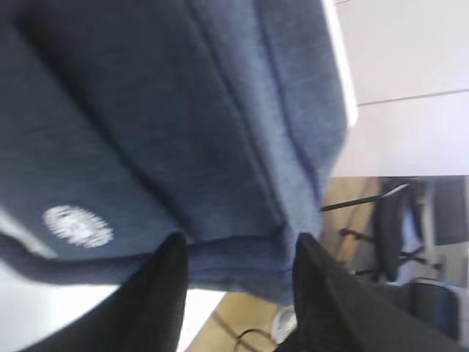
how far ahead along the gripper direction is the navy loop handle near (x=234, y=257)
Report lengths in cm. 0.9
